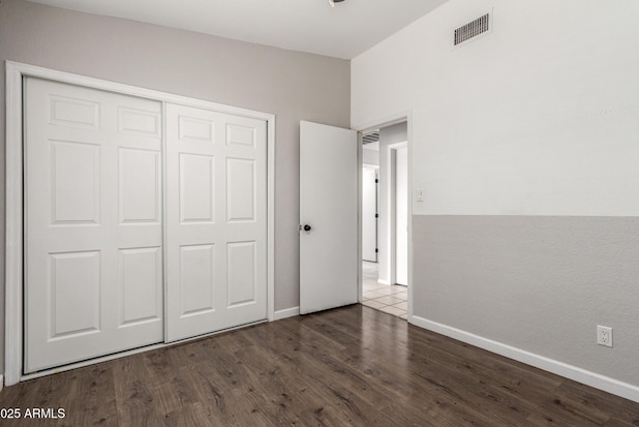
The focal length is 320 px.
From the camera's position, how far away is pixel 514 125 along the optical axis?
2335mm

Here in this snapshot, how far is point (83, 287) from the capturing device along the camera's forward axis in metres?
2.39

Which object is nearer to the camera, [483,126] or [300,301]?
[483,126]

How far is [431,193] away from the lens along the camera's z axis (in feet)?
9.55

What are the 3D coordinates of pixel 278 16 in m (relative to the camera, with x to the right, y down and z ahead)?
(-0.35, -1.71, 2.74)

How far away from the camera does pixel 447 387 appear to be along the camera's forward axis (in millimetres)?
1993

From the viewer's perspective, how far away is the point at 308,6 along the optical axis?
2.62m

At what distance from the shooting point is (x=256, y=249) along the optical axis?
3.20 m

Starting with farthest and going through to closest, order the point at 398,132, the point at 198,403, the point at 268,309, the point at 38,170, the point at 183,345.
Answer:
the point at 398,132 > the point at 268,309 > the point at 183,345 > the point at 38,170 > the point at 198,403

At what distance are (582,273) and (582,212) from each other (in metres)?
0.39

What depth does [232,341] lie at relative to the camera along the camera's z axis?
2.76m

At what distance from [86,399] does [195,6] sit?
112 inches

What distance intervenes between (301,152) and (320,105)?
65 centimetres

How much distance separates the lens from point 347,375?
2145 mm

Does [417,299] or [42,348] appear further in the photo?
[417,299]

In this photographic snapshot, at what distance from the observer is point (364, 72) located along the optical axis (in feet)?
11.9

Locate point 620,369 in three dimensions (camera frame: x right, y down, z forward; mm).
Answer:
(1791, 927, 1867)

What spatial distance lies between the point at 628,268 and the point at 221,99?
3252 mm

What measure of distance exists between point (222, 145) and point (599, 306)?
3.08 m

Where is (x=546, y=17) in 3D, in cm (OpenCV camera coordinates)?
(155, -134, 215)

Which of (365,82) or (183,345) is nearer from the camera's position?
(183,345)

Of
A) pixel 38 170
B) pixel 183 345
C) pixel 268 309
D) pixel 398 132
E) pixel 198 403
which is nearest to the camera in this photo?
pixel 198 403

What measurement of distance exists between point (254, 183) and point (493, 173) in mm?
2130
